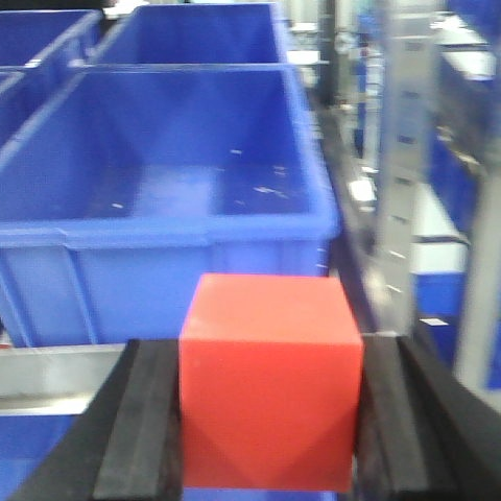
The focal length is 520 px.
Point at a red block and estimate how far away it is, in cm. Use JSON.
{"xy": [269, 381], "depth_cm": 9.6}
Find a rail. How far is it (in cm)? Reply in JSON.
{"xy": [6, 371], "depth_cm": 58.1}
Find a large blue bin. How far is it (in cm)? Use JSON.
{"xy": [152, 265], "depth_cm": 49.1}
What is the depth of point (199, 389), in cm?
9.6
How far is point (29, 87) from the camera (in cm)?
85.2
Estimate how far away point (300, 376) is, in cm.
9.7
